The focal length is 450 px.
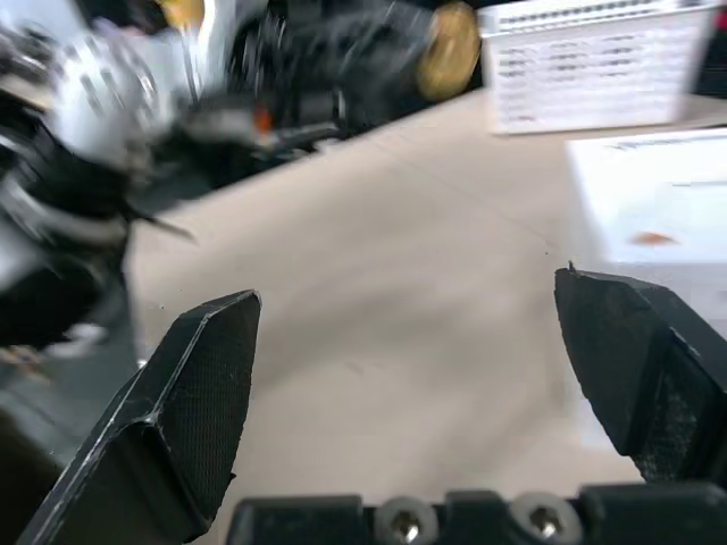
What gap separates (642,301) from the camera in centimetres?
7.2

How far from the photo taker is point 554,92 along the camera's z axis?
0.543m

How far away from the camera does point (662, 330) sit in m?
0.066

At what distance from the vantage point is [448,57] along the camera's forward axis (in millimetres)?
171

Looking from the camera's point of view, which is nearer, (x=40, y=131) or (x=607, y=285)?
(x=607, y=285)

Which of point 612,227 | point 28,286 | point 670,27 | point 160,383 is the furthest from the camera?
point 670,27

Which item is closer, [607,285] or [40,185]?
[607,285]

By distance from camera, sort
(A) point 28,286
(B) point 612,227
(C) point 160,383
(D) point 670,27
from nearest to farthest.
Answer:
(C) point 160,383 → (B) point 612,227 → (A) point 28,286 → (D) point 670,27

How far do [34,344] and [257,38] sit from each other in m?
0.245

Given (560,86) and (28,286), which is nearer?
(28,286)

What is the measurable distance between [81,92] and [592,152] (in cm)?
28.7

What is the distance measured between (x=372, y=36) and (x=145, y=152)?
0.163 metres

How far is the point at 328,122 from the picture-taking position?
8.27 inches

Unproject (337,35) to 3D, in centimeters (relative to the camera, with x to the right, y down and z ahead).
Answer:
(-0.7, -9.9, 18.5)

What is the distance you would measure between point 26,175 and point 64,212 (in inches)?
1.15

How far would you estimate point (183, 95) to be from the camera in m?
0.229

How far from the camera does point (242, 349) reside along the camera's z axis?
89mm

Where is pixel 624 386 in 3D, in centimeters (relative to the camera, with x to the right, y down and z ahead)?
(4.5, 1.9, 7.4)

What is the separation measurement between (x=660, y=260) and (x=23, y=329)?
1.161 feet

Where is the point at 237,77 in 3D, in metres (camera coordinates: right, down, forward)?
(-0.053, -0.088, 0.199)

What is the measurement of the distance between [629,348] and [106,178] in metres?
0.283

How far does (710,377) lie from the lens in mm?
58

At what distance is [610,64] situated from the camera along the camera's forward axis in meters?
0.508
